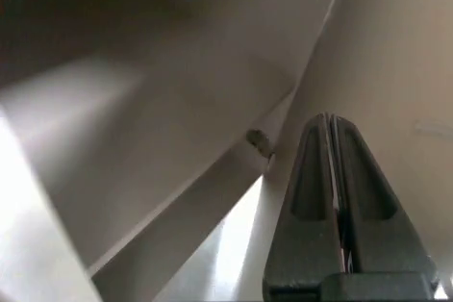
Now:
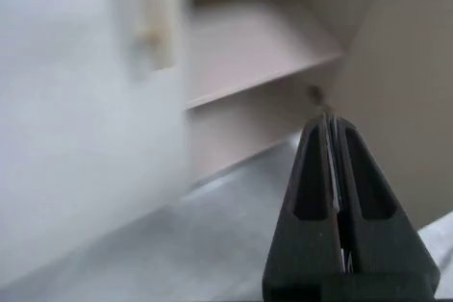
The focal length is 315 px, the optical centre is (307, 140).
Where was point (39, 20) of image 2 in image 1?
out of view
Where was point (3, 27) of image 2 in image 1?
out of view
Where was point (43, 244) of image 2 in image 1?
out of view
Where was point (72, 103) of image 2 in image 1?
out of view
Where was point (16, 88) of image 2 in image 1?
out of view
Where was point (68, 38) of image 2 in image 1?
out of view
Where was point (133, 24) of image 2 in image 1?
out of view
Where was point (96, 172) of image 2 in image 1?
out of view
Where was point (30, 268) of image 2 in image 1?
out of view
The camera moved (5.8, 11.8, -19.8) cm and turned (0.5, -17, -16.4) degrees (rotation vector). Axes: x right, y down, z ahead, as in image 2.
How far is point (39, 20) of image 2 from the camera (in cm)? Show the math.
In image 1: out of view, so can't triangulate
Depth: about 25.5 cm
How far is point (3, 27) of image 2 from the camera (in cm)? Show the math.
In image 1: out of view, so can't triangulate
Depth: about 24.3 cm
